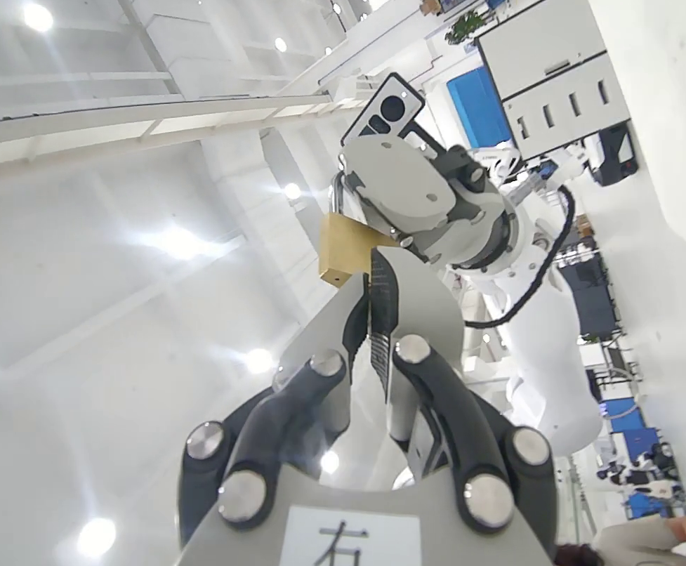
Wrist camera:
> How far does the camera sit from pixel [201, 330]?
Roughly 122.4 inches.
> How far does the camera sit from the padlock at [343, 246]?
Roughly 5.3 inches.
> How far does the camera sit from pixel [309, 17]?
Roughly 198.4 inches.
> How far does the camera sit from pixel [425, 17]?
Roughly 164.9 inches.
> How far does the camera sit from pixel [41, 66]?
Roughly 100.3 inches.
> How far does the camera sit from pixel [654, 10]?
Roughly 10.0 inches.
